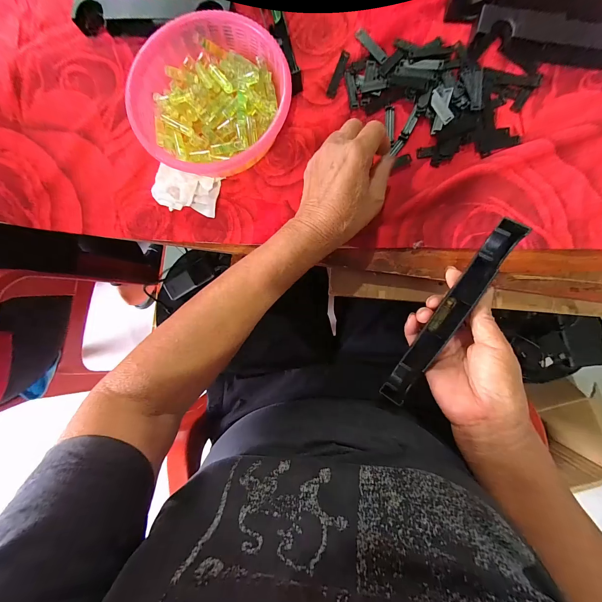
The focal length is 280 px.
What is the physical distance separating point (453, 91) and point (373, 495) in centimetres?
40.1

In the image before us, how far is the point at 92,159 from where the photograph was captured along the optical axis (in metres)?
0.35

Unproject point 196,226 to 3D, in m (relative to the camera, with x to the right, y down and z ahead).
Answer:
(-0.129, -0.091, 0.339)

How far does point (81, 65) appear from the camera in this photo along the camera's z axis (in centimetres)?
35.7

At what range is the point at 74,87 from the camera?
0.36 metres

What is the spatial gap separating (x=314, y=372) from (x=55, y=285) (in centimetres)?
48.8

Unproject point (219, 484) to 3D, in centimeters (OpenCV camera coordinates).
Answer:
(-6.5, 14.5, 21.3)

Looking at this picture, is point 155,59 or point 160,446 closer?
point 160,446

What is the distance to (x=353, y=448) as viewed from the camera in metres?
0.25

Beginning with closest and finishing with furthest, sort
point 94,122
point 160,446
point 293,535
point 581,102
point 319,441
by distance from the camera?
point 293,535
point 160,446
point 319,441
point 581,102
point 94,122

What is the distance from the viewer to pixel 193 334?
22.6 centimetres

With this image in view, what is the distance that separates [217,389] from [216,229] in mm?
225

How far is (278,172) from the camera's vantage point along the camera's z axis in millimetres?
338

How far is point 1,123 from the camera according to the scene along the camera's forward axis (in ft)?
1.20

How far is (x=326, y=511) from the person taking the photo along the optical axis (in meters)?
0.19

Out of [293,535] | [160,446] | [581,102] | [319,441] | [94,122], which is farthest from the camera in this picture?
[94,122]

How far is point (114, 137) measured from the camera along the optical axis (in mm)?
357

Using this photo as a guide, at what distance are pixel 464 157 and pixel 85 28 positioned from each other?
486 millimetres

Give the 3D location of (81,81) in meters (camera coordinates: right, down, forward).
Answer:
(-0.283, -0.281, 0.362)

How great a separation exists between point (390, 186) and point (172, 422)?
1.073ft

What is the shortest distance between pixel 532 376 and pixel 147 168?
2.649 feet

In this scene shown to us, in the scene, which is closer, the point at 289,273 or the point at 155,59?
the point at 289,273

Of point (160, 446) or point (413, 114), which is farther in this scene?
point (413, 114)
